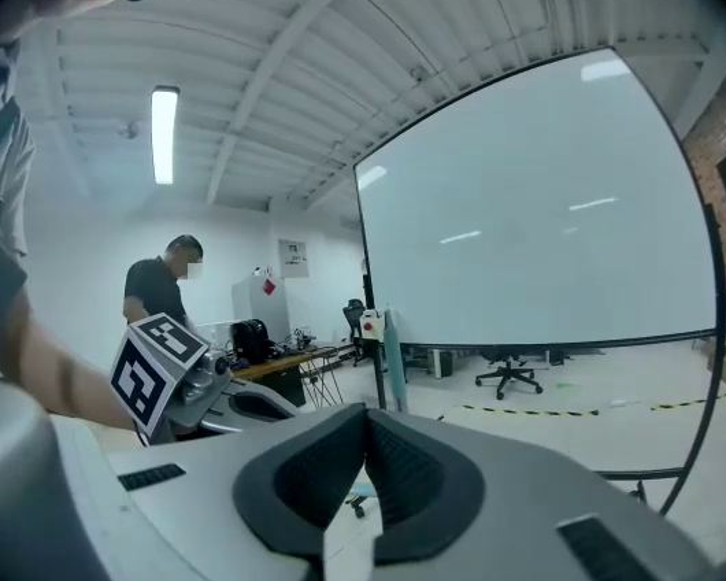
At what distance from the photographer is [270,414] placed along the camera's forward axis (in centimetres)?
19.1

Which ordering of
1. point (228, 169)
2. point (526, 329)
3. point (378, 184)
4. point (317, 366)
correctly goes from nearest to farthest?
1. point (526, 329)
2. point (378, 184)
3. point (228, 169)
4. point (317, 366)

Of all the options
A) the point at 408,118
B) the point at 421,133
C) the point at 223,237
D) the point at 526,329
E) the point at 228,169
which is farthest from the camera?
the point at 223,237

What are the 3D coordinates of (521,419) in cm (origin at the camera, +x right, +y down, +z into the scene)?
(118.0, 94.5, 113.6)

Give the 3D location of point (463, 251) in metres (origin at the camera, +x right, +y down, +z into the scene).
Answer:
(0.322, -0.129, 0.622)

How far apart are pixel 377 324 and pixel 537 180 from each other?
0.706m

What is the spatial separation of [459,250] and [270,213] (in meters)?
3.131

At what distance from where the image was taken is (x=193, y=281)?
2221 mm

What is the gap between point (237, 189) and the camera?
2.580 metres

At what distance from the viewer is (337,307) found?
11.806 feet

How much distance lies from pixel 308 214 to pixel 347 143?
150.2cm

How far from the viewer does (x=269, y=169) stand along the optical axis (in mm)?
2385

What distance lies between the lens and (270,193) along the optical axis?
116.09 inches

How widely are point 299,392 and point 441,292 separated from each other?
1970 millimetres

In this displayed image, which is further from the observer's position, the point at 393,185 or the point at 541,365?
the point at 541,365

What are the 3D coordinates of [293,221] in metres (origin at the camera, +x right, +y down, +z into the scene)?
(-1.120, -1.132, 3.220)

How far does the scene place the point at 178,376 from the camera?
0.122 metres

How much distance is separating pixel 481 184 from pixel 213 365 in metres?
0.767

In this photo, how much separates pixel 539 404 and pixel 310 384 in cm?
259.7

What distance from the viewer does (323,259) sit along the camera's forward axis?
353.6 centimetres

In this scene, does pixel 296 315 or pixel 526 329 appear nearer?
pixel 526 329

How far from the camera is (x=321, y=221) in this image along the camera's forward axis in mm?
3595
